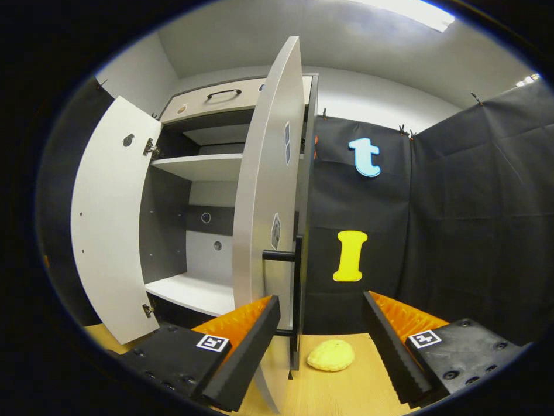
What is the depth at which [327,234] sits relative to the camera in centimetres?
90.6

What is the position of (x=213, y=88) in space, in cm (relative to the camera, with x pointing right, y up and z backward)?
(-23.3, 43.3, -47.0)

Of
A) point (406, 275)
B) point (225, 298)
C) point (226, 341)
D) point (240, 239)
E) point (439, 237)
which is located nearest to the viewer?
point (226, 341)

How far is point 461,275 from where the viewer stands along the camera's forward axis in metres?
0.46

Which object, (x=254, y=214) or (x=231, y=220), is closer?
(x=254, y=214)

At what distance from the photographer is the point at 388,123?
3.227 feet

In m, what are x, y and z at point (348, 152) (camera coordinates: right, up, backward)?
(0.380, 0.350, -0.929)

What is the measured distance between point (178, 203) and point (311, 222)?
629 millimetres

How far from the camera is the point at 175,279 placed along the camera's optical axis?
1.955ft

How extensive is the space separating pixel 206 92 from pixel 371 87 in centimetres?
141.9

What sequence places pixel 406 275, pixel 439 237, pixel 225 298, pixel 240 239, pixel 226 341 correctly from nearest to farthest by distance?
pixel 226 341 → pixel 240 239 → pixel 225 298 → pixel 439 237 → pixel 406 275

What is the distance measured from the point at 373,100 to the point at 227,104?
1.24 meters

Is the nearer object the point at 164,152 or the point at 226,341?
the point at 226,341

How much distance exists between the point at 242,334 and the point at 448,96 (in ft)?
8.81

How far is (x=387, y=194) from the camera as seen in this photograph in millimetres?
873

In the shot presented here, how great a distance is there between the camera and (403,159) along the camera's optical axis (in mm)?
876

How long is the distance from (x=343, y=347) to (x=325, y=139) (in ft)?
3.87

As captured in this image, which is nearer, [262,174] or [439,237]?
[262,174]

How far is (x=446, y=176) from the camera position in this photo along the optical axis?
0.64 metres

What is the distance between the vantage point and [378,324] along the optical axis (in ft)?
0.27

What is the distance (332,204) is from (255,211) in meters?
0.84

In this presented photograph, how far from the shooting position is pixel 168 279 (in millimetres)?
574

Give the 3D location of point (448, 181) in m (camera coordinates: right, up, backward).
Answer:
(0.826, 0.160, -0.620)
